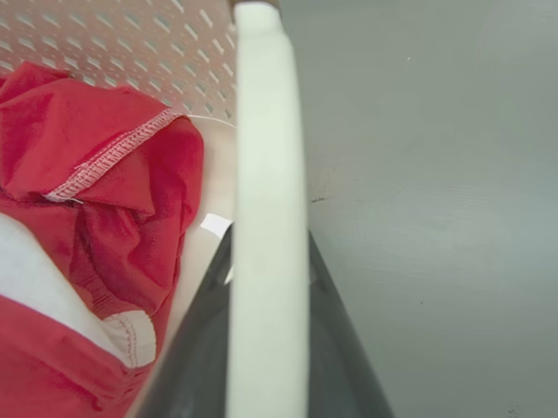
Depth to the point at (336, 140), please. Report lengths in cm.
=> 31.3
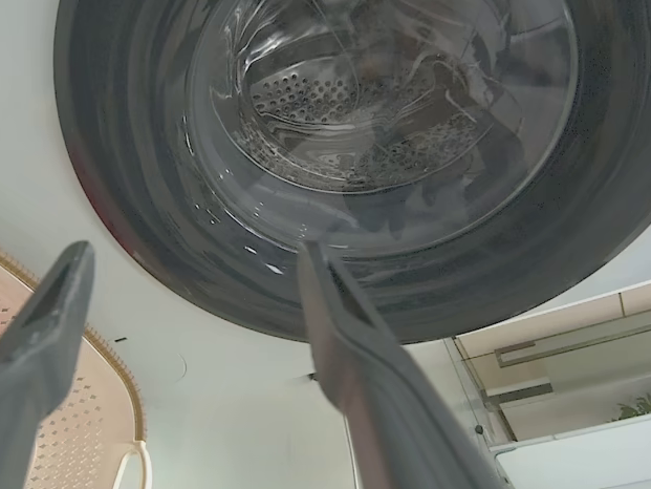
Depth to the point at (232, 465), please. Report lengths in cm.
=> 92.2
